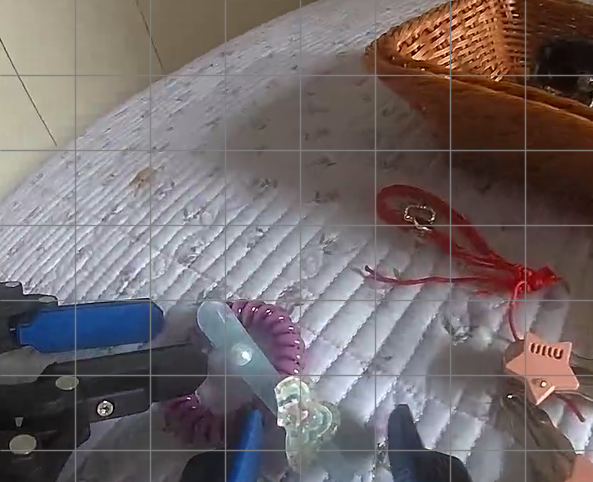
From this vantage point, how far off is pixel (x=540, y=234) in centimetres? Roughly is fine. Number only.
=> 16
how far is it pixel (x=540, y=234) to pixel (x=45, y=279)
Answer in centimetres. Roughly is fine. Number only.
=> 25
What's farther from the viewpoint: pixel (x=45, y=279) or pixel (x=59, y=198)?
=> pixel (x=59, y=198)
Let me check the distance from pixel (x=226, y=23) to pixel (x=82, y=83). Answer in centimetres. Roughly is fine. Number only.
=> 47
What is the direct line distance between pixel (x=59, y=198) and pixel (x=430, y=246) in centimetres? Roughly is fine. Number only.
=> 26
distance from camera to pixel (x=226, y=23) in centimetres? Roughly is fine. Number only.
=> 119
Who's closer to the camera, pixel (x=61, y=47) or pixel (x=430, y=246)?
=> pixel (x=430, y=246)
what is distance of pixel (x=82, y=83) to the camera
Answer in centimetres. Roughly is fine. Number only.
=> 96
